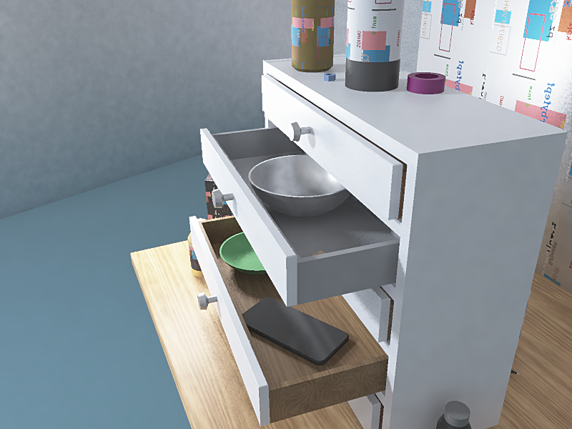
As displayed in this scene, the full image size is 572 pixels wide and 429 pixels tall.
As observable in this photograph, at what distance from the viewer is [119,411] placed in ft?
5.941

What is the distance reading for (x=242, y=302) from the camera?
33.45 inches

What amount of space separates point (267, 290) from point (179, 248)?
0.400 meters

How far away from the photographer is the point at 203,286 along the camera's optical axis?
1.074m

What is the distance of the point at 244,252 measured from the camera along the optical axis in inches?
38.63

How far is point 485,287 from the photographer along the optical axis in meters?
0.620

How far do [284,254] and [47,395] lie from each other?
169.8cm

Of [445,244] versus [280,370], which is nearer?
[445,244]

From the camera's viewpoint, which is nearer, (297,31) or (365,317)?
(365,317)

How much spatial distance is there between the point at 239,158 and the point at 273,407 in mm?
478

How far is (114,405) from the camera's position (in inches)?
72.19

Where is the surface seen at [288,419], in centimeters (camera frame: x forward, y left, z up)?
(76.8, -0.4, -30.0)

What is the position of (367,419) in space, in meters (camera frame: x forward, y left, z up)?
(0.708, -0.110, -0.276)

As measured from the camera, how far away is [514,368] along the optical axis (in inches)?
33.60

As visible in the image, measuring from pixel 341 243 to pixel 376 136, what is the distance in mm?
163

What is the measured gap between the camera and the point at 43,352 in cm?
208.5
